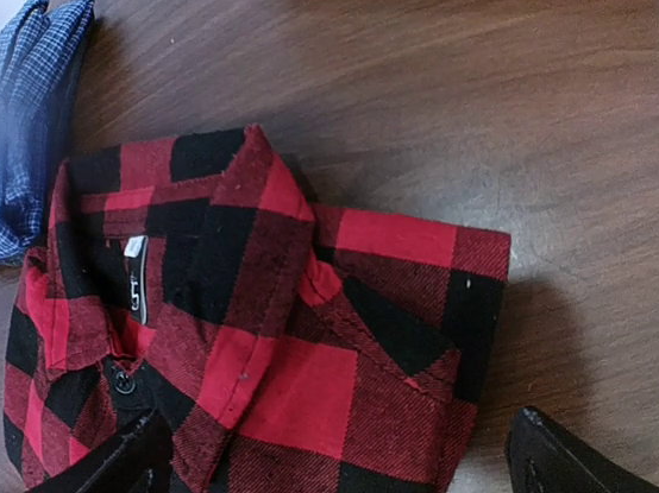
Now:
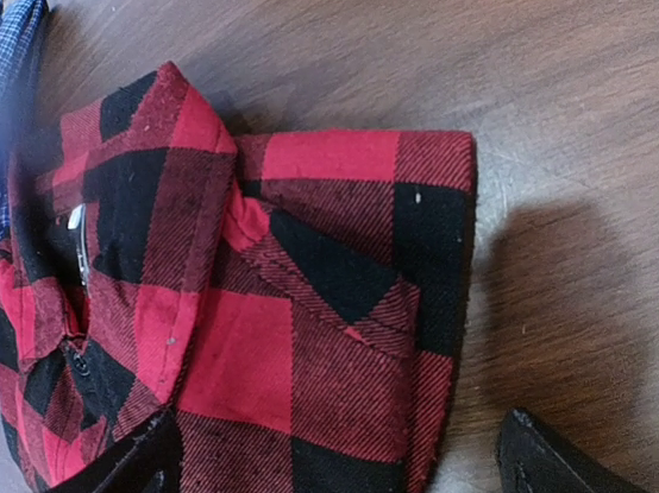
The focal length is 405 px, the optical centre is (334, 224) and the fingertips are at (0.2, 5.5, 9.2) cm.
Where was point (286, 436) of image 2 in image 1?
[336, 461]
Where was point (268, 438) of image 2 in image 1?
[318, 462]
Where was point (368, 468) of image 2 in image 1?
[407, 487]
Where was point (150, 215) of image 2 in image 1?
[237, 267]
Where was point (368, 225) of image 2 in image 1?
[426, 299]
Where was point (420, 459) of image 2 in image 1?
[444, 482]
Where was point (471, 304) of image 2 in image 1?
[490, 365]
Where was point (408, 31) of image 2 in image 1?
[466, 136]
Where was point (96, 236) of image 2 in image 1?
[161, 270]
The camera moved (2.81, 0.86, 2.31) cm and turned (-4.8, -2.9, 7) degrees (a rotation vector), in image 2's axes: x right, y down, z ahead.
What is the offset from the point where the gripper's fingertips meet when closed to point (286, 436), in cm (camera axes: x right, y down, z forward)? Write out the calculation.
Match in image 1: (336, 461)
Lens distortion: too large to triangulate
Depth by eye ~ 9.4 cm
Right of the camera ~ -1.2 cm
Down from the camera ~ 5.5 cm
From the fingertips = (right, down, depth) - fingertips = (-1.2, 5.5, 9.4) - (0.2, 5.5, 9.2) = (-1.4, 0.0, 0.2) cm
If I closed now, would that point be between the fingertips? yes
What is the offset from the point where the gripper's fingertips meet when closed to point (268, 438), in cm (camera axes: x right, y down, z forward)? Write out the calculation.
Match in image 1: (318, 462)
Lens distortion: too large to triangulate
Depth by eye ~ 9.6 cm
Right of the camera ~ -1.7 cm
Down from the camera ~ 5.7 cm
From the fingertips = (right, down, depth) - fingertips = (-1.7, 5.7, 9.6) - (0.2, 5.5, 9.2) = (-1.9, 0.2, 0.4) cm
If I closed now, would that point be between the fingertips? yes
